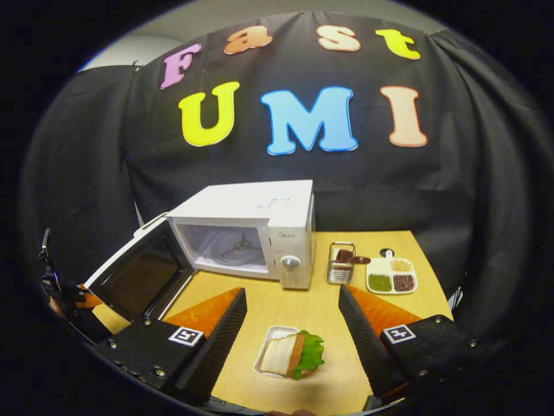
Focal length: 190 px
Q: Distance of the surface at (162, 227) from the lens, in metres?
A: about 0.458 m
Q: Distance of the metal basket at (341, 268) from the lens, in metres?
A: about 0.459 m
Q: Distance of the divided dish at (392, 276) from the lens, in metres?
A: about 0.433 m
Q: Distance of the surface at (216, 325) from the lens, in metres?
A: about 0.081 m
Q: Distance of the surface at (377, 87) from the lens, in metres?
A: about 0.437 m
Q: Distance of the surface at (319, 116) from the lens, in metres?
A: about 0.540 m
